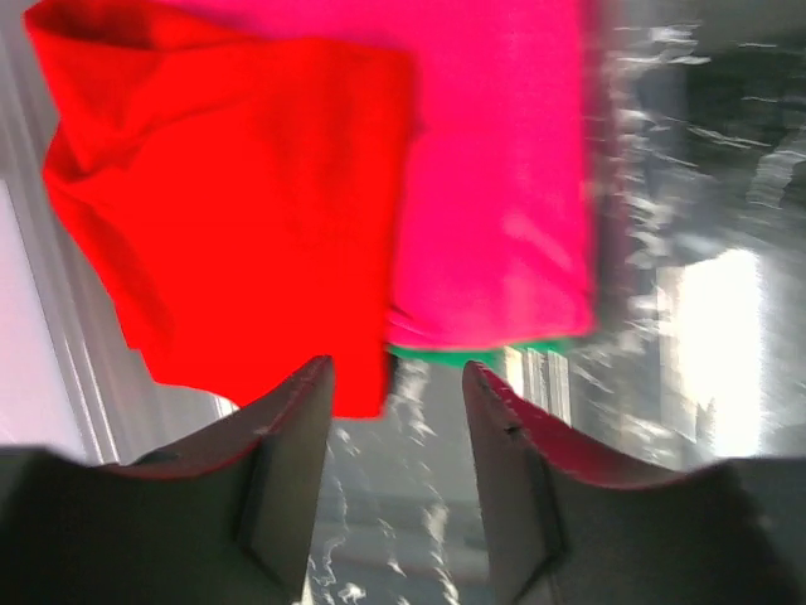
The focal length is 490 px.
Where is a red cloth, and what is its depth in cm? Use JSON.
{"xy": [224, 163], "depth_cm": 21.9}
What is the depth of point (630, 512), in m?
0.046
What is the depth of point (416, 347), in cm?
25.3
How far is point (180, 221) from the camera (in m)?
0.238
